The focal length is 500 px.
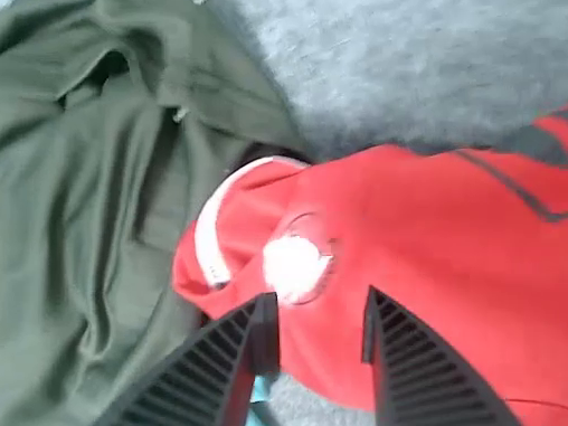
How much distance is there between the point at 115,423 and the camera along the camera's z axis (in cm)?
8.6

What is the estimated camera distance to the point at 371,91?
21.5 centimetres

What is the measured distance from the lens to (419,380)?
95 mm

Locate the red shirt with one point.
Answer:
(509, 253)

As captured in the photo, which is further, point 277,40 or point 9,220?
point 277,40

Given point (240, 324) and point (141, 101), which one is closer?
point (240, 324)

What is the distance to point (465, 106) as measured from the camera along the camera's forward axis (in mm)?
208

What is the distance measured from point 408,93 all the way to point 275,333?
0.132 metres

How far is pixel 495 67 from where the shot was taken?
0.205m

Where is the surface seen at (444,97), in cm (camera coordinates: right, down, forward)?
(6.7, -4.8, 21.0)

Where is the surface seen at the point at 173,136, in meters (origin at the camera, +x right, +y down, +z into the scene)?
(-0.045, -0.031, 0.212)

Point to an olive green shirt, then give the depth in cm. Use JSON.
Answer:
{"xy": [62, 174], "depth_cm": 20.1}

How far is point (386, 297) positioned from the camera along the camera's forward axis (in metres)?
0.124

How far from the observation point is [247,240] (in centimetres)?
17.7

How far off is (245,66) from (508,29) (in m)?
0.109

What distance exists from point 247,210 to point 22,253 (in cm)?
8.8

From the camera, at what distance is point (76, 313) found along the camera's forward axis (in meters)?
0.200

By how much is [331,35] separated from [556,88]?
0.095m

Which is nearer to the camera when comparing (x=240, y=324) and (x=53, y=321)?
(x=240, y=324)
